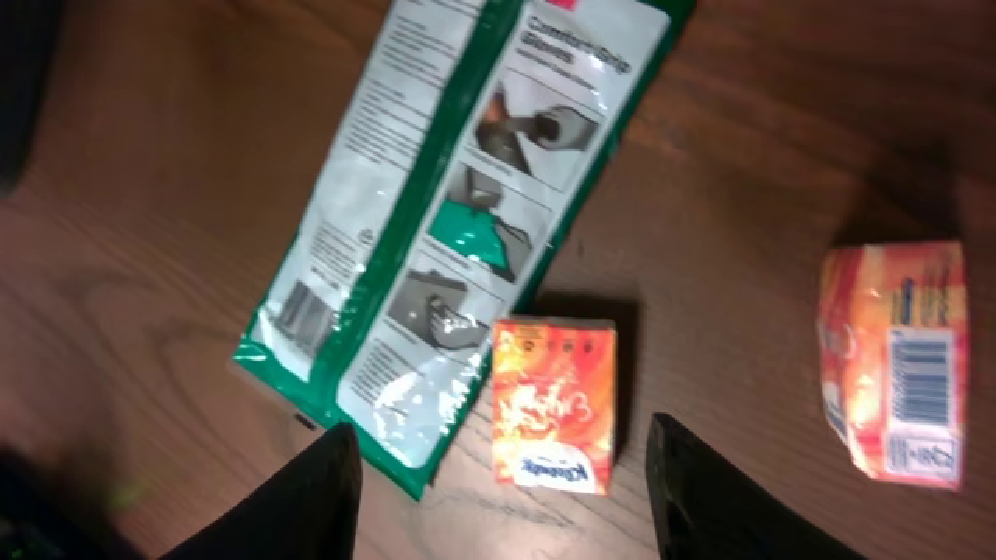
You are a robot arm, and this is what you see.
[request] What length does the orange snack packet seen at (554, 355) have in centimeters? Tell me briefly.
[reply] Around 7.3 cm, longest side.
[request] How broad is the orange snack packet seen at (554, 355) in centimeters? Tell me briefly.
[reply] 5.1 cm
